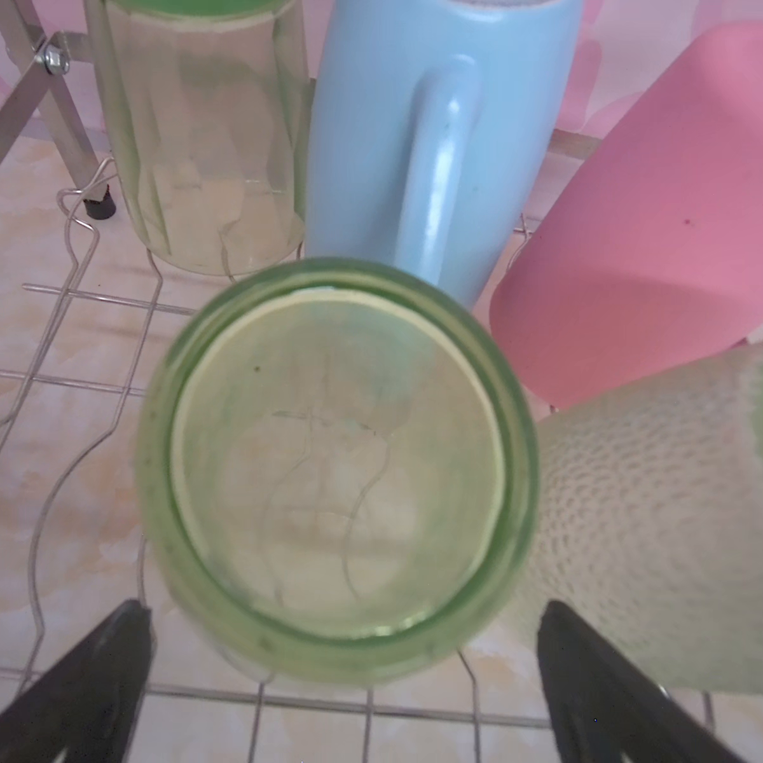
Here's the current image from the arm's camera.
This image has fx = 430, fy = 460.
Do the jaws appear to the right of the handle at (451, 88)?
no

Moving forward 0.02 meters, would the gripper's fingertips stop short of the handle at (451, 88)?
yes

